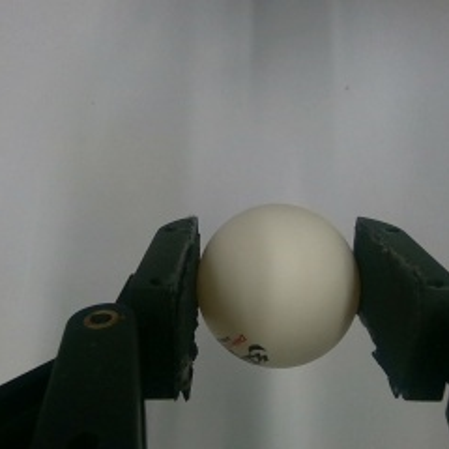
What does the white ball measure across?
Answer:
about 33 mm
